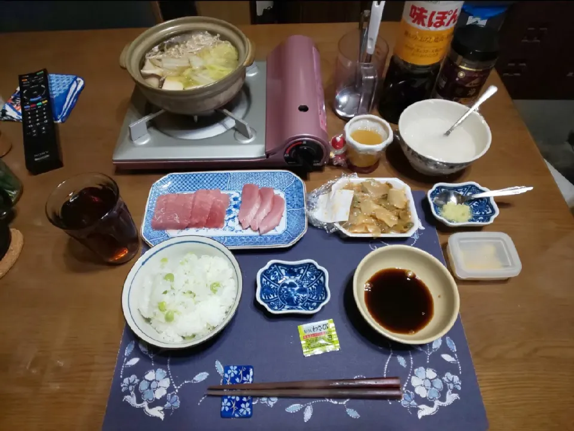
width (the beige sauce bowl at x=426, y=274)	5.7 inches.
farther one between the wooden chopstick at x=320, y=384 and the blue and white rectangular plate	The blue and white rectangular plate.
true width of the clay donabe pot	7.9 inches.
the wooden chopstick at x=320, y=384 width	0.3 inches.
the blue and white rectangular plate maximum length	9.5 inches.
